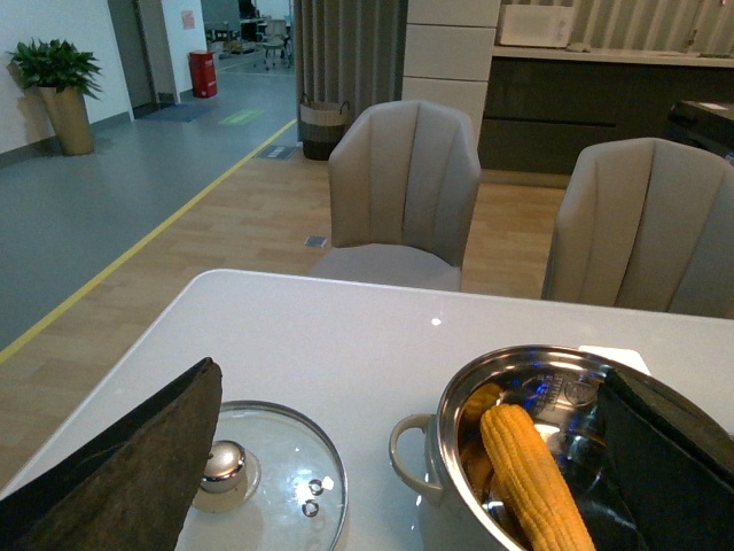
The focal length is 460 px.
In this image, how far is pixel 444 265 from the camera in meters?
1.474

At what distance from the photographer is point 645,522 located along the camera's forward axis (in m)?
0.085

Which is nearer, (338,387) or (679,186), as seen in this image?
(338,387)

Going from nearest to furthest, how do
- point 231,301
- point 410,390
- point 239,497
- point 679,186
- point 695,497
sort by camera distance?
point 695,497, point 239,497, point 410,390, point 231,301, point 679,186

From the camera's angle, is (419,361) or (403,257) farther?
(403,257)

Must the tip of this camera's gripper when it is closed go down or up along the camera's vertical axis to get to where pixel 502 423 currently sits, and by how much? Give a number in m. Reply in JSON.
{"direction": "down", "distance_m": 0.103}

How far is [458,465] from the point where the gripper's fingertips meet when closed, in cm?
26.5

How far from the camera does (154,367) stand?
62.4 cm

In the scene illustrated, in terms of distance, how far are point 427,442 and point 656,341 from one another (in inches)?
20.60

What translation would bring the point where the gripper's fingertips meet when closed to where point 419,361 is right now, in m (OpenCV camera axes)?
(0.068, 0.090, 0.553)

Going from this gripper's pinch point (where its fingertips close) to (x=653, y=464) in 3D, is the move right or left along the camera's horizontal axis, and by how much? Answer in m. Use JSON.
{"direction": "right", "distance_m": 0.044}

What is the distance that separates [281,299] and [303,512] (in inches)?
15.63

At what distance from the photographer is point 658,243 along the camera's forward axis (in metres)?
1.108

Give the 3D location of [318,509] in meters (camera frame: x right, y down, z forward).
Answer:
(-0.046, 0.220, 0.445)

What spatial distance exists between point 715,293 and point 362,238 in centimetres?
99.9

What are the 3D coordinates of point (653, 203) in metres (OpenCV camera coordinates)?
(0.687, -0.189, 1.085)

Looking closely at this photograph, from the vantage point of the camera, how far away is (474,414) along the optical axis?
0.412 meters

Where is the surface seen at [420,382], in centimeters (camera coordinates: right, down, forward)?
(7.3, 13.4, 61.5)

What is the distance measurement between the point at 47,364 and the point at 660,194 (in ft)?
6.776

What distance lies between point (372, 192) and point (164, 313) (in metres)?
0.940

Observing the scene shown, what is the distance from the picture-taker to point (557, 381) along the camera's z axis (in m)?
0.438

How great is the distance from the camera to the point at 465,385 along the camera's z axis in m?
0.406

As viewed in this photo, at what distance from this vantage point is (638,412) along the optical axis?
0.086m

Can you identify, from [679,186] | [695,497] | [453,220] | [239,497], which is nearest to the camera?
[695,497]

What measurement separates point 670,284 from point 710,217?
0.182 metres

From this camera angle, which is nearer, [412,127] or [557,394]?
[557,394]

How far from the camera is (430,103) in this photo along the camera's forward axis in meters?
1.405
